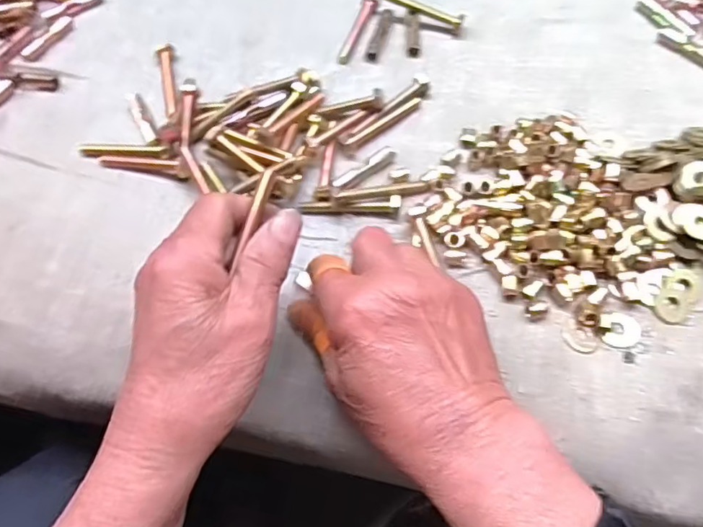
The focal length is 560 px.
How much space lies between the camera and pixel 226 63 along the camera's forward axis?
424mm

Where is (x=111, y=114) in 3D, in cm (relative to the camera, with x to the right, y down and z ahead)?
(-17.2, -10.7, 40.4)

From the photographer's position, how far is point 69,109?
1.348 feet

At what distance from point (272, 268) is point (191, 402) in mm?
69

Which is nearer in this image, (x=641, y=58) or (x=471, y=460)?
(x=471, y=460)

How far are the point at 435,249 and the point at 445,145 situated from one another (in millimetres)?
84

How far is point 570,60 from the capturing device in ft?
1.305

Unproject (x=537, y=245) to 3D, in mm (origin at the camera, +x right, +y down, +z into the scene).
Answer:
(110, -11, 324)

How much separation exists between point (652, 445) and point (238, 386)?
0.215 metres

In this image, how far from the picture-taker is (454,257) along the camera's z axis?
1.110 feet

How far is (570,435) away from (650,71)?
0.267 meters

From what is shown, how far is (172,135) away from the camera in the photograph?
38.0cm

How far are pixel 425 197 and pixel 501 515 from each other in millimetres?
191

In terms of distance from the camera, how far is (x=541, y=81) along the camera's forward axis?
393mm

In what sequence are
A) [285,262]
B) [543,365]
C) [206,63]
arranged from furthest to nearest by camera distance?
[206,63] > [543,365] > [285,262]

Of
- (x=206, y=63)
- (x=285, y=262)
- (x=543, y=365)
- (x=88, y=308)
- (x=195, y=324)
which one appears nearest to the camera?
(x=195, y=324)

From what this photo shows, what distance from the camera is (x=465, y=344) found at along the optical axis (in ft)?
0.853

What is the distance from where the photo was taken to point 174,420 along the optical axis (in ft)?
0.742

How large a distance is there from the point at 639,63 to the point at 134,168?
363 millimetres

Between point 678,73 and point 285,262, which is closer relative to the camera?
point 285,262

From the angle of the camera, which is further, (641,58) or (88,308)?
(641,58)

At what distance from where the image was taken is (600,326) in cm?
31.1

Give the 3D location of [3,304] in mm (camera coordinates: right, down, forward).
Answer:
(-207, 24, 339)
